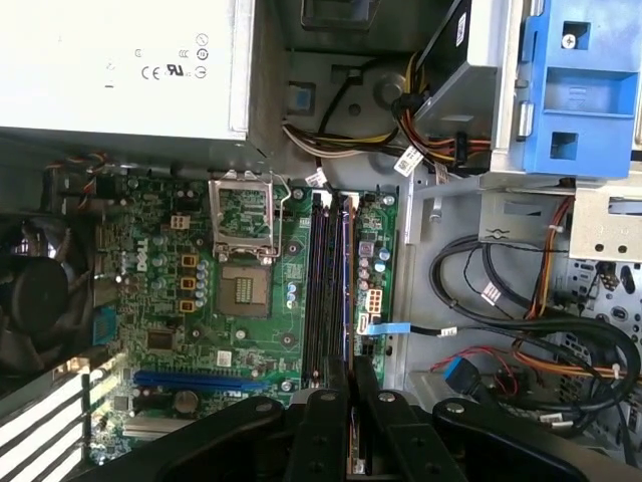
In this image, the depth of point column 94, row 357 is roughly 31 cm.
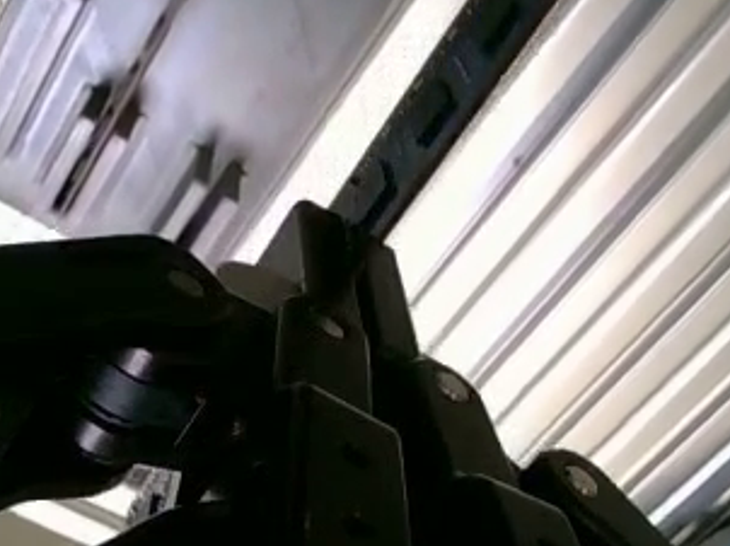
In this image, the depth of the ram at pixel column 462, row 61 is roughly 15 cm.
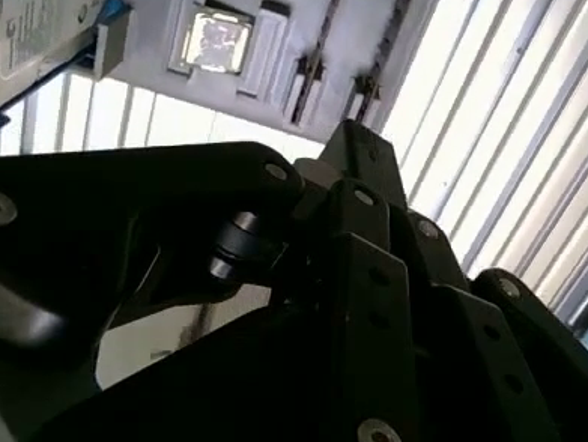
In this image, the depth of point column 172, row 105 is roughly 38 cm.
